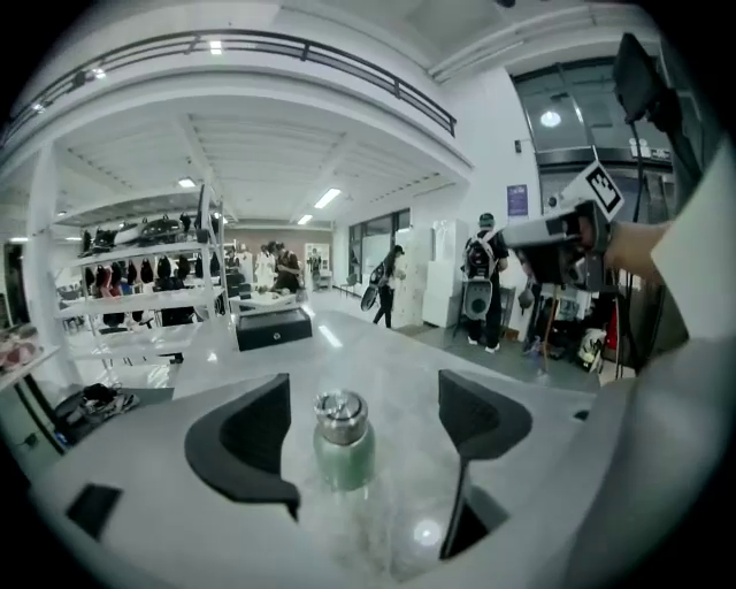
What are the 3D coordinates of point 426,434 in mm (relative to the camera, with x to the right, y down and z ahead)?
(100, 240, 235)

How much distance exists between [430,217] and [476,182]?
3.628 ft

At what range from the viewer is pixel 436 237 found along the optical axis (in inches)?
109.95

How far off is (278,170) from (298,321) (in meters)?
3.298

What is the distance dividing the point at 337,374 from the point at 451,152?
10.073 ft

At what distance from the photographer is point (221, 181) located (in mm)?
2432

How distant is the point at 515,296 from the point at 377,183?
3332mm

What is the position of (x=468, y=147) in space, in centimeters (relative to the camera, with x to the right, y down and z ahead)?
(177.4, -249.9, 223.7)

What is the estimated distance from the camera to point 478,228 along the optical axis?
7.978ft

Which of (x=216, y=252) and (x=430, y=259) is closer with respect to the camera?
(x=216, y=252)

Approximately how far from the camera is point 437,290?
2.724 meters

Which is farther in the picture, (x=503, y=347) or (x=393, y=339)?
(x=503, y=347)

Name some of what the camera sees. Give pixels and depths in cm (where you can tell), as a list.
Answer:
- cup (342, 446)
- black box (273, 327): 51.6 cm

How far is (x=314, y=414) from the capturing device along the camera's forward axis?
0.277 meters

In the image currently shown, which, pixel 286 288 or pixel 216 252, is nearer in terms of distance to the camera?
pixel 216 252

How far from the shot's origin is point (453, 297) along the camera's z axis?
8.346 feet

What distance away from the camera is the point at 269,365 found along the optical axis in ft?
1.359

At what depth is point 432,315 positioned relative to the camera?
2.827 meters
